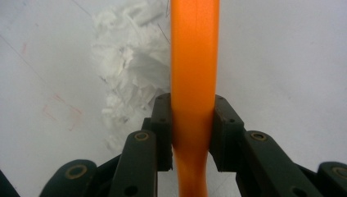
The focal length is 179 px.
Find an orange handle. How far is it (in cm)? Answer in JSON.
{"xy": [195, 62], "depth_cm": 8.2}
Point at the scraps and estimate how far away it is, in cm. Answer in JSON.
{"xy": [131, 70], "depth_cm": 18.4}
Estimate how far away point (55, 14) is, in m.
0.208
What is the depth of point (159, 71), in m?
0.178
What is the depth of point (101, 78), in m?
0.189
